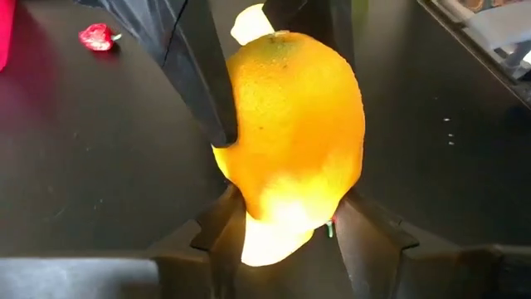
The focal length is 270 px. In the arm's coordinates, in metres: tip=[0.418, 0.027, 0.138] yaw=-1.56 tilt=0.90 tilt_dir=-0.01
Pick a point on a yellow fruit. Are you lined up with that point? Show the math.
Yellow fruit: pixel (290, 163)
Where the gripper would land if lowered straight down: (292, 198)
Offset right in the image: about -0.003 m
Offset up in the image: about 0.001 m
Image right, in the arm's axes = (cos(yaw), sin(yaw)) = (cos(-1.56), sin(-1.56)) = (0.011, -1.000)
Image up, in the arm's axes = (-sin(yaw), cos(yaw)) = (1.000, 0.011)
Move = offset right * image right + offset up * image up = -0.003 * (0.011, -1.000) + 0.001 * (1.000, 0.011) = (0.001, 0.003) m
Goal = tip + move = (0.418, 0.027) + (0.001, 0.003) = (0.419, 0.030) m
Length of the move = sqrt(0.001^2 + 0.003^2) = 0.003 m
Lined up (within 0.02 m)? 0.003 < 0.02, so yes
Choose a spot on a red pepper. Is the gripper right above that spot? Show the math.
Red pepper: pixel (96, 40)
Where the gripper would land if lowered straight down: (292, 198)
Offset right in the image: about -0.220 m
Offset up in the image: about 0.250 m
Image right, in the arm's axes = (cos(yaw), sin(yaw)) = (cos(-1.56), sin(-1.56)) = (0.011, -1.000)
Image up, in the arm's axes = (-sin(yaw), cos(yaw)) = (1.000, 0.011)
Move = offset right * image right + offset up * image up = -0.220 * (0.011, -1.000) + 0.250 * (1.000, 0.011) = (0.248, 0.223) m
Goal = tip + move = (0.418, 0.027) + (0.248, 0.223) = (0.666, 0.250) m
Length of the move = sqrt(0.248^2 + 0.223^2) = 0.334 m
Lined up (within 0.02 m)? 0.334 >= 0.02, so no
